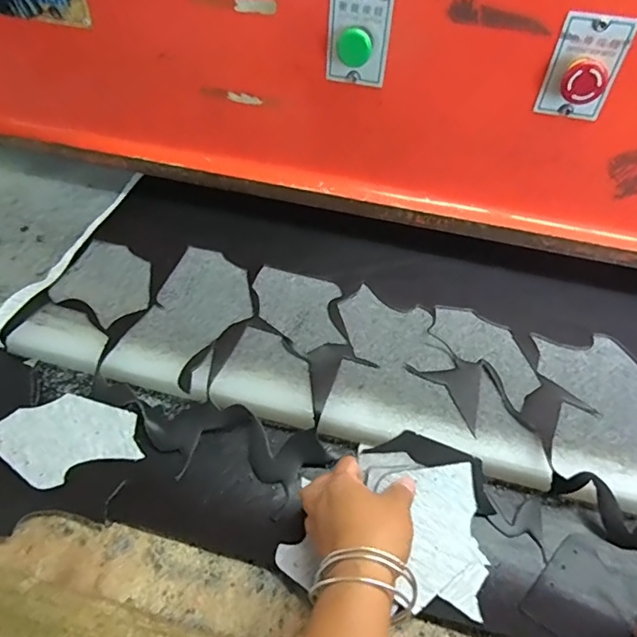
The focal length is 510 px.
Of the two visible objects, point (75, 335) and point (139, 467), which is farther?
point (75, 335)

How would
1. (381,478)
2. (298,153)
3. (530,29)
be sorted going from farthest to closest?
(298,153)
(530,29)
(381,478)

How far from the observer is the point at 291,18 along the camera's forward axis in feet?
1.646

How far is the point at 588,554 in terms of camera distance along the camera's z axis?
0.449 metres

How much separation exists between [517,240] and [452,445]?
26.6cm

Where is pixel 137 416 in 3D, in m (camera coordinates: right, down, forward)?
(-0.184, 0.100, 0.515)

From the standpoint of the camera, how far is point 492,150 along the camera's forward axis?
0.553m

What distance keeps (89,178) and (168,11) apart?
30.1 centimetres

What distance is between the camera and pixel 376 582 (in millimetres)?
311

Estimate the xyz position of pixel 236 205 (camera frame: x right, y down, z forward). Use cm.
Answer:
(-10.8, -14.8, 66.6)

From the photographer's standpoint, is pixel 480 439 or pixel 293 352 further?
pixel 293 352

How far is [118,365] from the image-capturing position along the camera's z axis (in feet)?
1.708

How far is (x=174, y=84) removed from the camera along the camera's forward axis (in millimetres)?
580

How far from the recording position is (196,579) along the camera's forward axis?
1.338 ft

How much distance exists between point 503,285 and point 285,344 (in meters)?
0.271

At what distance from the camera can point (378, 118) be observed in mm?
552

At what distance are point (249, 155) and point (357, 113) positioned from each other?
14.5 centimetres

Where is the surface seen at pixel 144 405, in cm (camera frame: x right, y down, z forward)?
(-18.0, 9.0, 52.4)

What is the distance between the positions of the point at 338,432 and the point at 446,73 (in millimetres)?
374

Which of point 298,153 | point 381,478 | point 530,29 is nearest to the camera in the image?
point 381,478

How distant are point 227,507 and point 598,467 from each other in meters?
0.342

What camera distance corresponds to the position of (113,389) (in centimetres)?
52.6

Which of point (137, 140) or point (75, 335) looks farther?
point (137, 140)
